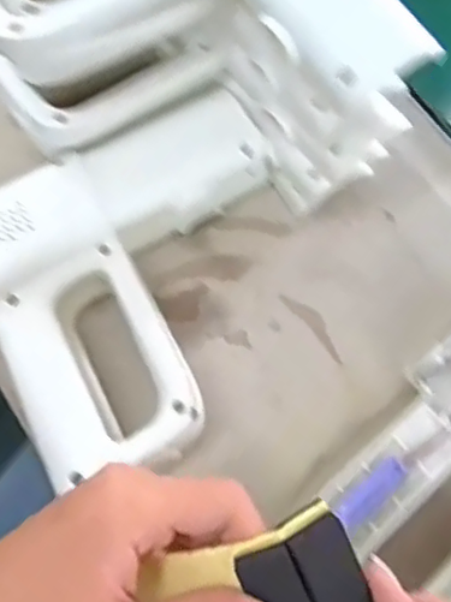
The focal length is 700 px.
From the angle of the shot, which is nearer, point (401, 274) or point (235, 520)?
point (235, 520)

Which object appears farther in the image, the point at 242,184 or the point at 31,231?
the point at 242,184

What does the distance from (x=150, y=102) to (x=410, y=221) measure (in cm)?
19.5

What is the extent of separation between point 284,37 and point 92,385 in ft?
0.698

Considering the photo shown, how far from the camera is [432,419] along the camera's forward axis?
42.0 centimetres

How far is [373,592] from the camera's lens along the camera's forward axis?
0.278 metres

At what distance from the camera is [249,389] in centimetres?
44.8

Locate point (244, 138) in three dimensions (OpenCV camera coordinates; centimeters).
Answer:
(1.2, -10.0, 42.3)

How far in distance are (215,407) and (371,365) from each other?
0.101 metres

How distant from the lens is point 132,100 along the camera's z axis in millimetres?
418

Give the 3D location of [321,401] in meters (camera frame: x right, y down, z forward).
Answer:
(0.059, 0.061, 0.446)

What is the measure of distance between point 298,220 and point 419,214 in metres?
0.085

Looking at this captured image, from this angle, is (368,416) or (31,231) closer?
(31,231)

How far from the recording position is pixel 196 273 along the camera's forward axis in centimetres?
45.9

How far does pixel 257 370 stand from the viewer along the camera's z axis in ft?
1.480

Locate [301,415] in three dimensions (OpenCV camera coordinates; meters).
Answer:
(0.046, 0.068, 0.445)

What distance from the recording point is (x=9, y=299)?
39.7 centimetres

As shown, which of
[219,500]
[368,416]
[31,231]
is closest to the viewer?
[219,500]

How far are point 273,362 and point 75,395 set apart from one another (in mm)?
128

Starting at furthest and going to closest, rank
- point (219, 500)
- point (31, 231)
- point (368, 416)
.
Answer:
point (368, 416) → point (31, 231) → point (219, 500)

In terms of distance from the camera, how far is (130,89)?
414 millimetres

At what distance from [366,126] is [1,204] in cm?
21.1

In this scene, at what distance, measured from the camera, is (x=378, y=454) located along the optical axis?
414 millimetres
